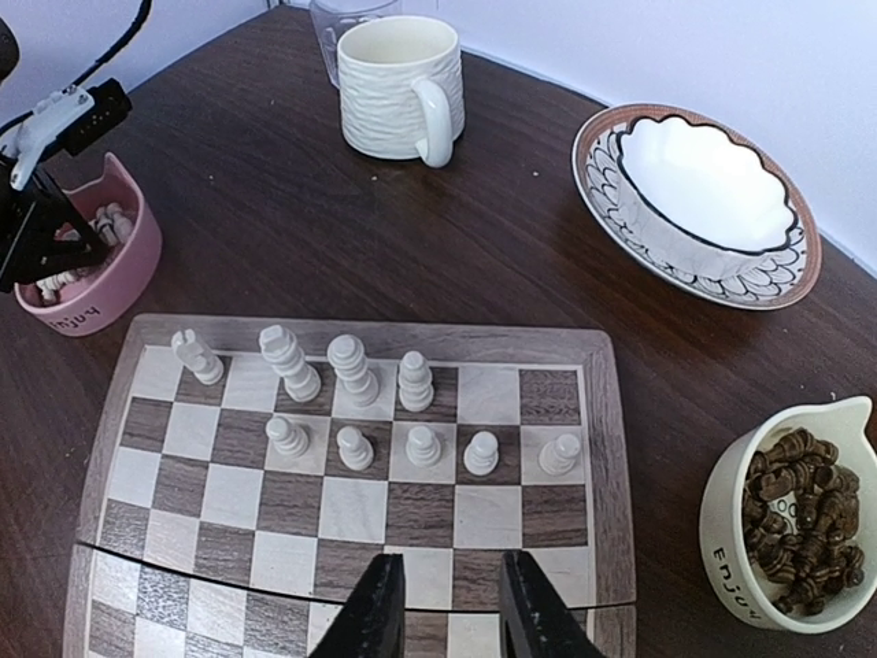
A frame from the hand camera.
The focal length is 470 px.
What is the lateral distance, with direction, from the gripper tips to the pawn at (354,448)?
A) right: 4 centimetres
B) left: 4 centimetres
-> B
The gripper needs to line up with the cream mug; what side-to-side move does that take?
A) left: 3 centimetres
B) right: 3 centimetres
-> A
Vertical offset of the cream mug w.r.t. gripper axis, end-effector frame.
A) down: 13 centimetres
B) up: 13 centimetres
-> B
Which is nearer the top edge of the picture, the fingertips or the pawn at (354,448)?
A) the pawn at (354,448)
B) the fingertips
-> A
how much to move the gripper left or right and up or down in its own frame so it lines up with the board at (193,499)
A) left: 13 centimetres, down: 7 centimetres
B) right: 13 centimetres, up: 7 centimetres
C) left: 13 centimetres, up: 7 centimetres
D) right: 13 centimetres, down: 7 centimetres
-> A
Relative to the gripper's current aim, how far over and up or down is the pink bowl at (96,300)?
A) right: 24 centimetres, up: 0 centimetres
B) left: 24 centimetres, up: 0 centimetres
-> B
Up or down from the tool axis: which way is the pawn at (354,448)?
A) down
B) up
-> A
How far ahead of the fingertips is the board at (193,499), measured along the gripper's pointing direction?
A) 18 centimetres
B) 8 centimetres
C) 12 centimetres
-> B
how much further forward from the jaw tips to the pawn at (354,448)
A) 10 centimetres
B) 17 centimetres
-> A
